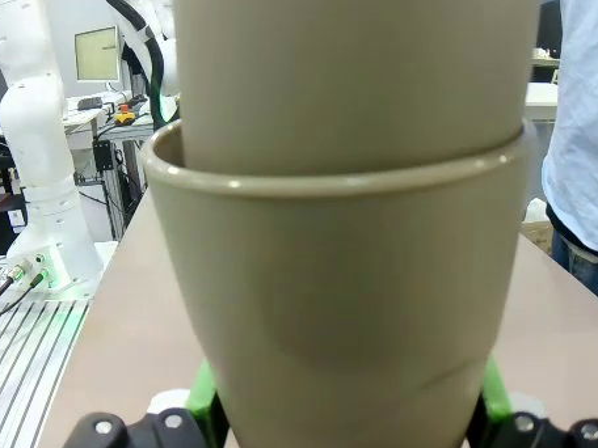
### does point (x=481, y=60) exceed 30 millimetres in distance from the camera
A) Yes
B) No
A

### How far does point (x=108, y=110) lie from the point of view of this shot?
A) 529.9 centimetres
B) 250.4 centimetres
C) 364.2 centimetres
B

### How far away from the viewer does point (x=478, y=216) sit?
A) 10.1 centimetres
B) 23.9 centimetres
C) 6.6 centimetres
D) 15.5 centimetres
C

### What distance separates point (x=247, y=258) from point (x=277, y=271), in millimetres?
5 millimetres

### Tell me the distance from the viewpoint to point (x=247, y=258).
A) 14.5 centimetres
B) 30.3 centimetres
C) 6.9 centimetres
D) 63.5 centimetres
C

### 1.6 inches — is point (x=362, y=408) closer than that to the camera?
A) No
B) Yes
A

